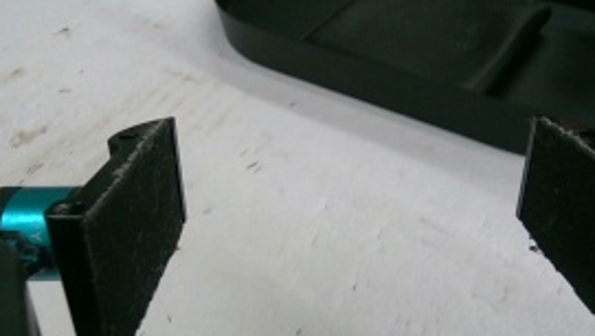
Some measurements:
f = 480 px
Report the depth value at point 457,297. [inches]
The depth is 7.0 in.

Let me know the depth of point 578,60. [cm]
Its depth is about 25.4 cm.

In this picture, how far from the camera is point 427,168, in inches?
Depth: 8.7 in.

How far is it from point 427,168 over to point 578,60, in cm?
I'd say 11.5 cm.

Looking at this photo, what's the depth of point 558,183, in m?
It's about 0.094 m away.

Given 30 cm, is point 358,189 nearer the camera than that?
yes

